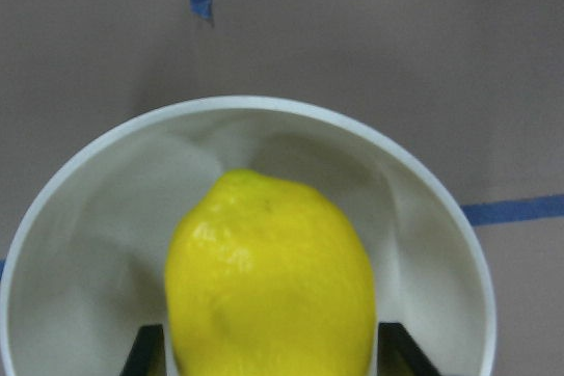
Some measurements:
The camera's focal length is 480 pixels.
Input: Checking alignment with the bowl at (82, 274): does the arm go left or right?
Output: Left.
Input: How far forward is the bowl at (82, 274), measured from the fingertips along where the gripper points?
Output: 0.9 in.
